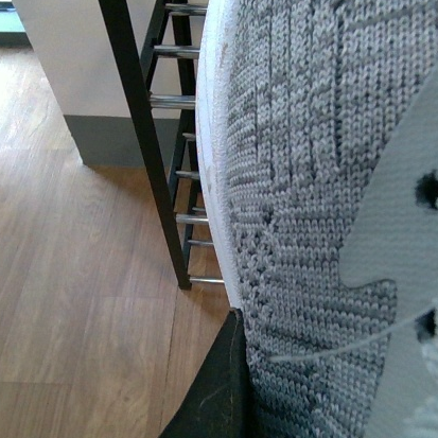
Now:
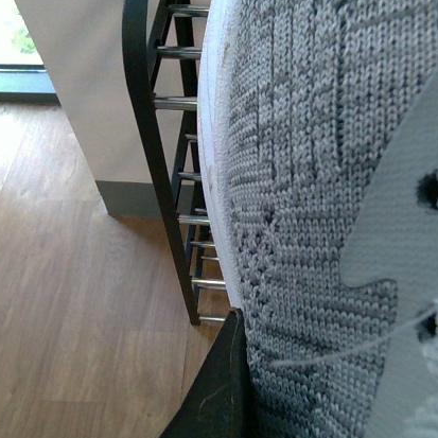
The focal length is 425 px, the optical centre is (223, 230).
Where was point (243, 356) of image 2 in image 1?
on the gripper
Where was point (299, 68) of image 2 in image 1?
moved
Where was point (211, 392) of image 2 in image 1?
on the gripper
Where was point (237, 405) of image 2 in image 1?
on the gripper
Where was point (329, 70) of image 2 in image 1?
moved
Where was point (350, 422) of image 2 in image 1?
on the gripper
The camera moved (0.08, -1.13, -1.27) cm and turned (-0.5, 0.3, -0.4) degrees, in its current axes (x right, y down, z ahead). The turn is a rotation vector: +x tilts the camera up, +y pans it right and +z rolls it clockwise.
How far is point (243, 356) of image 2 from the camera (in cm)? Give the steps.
Same point in image 1: it moves with the camera, so can't triangulate
Depth by eye ≈ 7.8 cm
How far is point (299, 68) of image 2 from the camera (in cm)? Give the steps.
Same point in image 1: it moved, so can't triangulate
Depth by eye ≈ 7.2 cm
